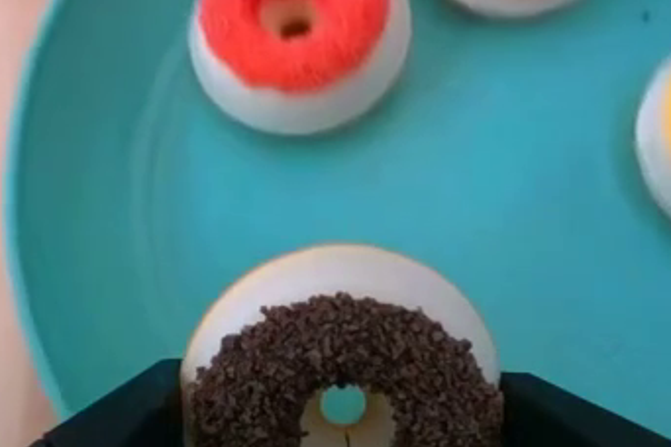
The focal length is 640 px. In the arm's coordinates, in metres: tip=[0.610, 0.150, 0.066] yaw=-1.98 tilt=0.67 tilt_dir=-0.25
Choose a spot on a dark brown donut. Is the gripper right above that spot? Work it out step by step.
Dark brown donut: pixel (344, 424)
Spot straight below the gripper: (344, 390)
Error right in the image ≈ 0.001 m
Error up in the image ≈ -0.006 m
Image right, in the arm's axes = (cos(yaw), sin(yaw)) = (cos(-1.98), sin(-1.98)) = (-0.398, -0.917)
Image up, in the arm's axes = (-sin(yaw), cos(yaw)) = (0.917, -0.398)
Move = error right · image right + error up · image up = 0.001 · (-0.398, -0.917) + (-0.006) · (0.917, -0.398) = (-0.006, 0.001) m
New position = tip + move = (0.610, 0.150) + (-0.006, 0.001) = (0.604, 0.151) m
Distance to move = √((-0.006)² + 0.001²) = 0.006 m
Lined up (within 0.02 m)? 0.006 < 0.02, so yes
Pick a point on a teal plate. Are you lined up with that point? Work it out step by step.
Teal plate: pixel (104, 177)
Spot straight below the gripper: (344, 390)
Error right in the image ≈ -0.052 m
Error up in the image ≈ 0.050 m
Image right, in the arm's axes = (cos(yaw), sin(yaw)) = (cos(-1.98), sin(-1.98)) = (-0.398, -0.917)
Image up, in the arm's axes = (-sin(yaw), cos(yaw)) = (0.917, -0.398)
Move = error right · image right + error up · image up = -0.052 · (-0.398, -0.917) + 0.050 · (0.917, -0.398) = (0.067, 0.028) m
New position = tip + move = (0.610, 0.150) + (0.067, 0.028) = (0.677, 0.178) m
Distance to move = √(0.067² + 0.028²) = 0.073 m
Lined up (within 0.02 m)? 0.073 ≥ 0.02, so no
